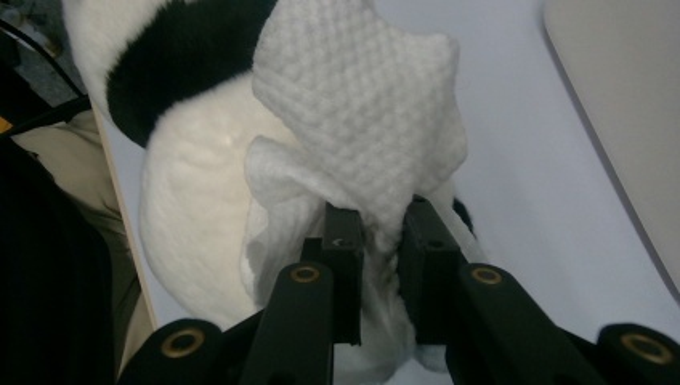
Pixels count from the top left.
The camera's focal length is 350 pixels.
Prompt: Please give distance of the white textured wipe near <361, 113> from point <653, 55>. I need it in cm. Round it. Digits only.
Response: 24

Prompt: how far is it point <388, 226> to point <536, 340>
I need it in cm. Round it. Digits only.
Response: 5

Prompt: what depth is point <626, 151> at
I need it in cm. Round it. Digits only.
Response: 21

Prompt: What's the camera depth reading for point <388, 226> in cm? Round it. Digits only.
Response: 9

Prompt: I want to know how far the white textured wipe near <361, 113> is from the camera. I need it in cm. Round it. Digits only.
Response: 9

